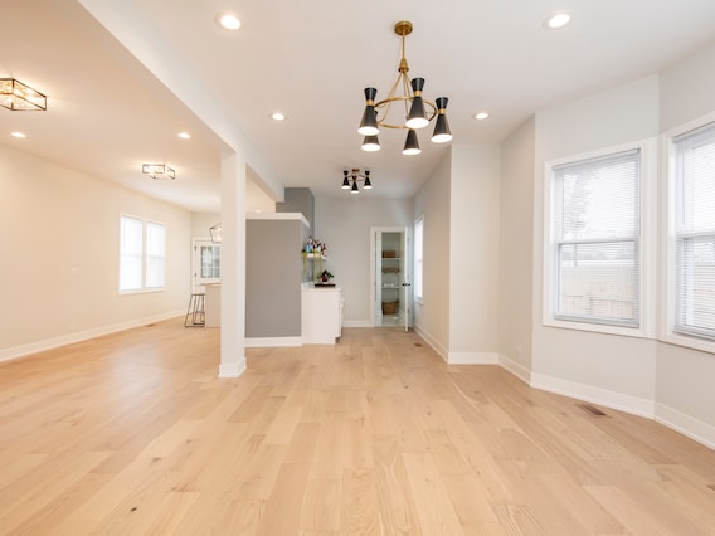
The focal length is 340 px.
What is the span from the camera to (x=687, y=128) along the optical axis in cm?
267

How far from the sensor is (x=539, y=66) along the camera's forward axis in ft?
9.36

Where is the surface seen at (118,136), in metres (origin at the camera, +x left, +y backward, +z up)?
(3.05, -4.30, 1.68)

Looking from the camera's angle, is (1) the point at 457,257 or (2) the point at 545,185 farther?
(1) the point at 457,257

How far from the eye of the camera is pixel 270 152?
4.88 metres

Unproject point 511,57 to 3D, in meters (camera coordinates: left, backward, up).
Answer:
(-1.23, -2.73, 1.69)

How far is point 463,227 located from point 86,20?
408 cm

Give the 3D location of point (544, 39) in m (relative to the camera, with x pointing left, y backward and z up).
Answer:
(-1.38, -2.53, 1.69)

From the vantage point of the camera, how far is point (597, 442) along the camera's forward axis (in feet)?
8.09

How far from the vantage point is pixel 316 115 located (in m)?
3.70

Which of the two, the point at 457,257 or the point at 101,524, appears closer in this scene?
the point at 101,524

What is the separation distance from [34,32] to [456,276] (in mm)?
4616

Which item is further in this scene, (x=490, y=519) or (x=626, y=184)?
(x=626, y=184)

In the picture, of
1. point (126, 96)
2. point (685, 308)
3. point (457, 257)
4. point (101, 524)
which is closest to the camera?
point (101, 524)

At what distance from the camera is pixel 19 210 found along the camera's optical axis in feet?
15.8

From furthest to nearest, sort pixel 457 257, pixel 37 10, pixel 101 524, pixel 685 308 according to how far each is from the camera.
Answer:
pixel 457 257 → pixel 685 308 → pixel 37 10 → pixel 101 524

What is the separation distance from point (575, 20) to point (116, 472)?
4158mm

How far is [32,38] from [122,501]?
3230mm

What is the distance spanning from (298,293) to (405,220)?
339cm

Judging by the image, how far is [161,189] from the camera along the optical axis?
23.4ft

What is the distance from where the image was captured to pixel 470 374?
411 centimetres

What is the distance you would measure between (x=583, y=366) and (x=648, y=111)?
2.37m

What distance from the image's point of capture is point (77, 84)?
308 centimetres
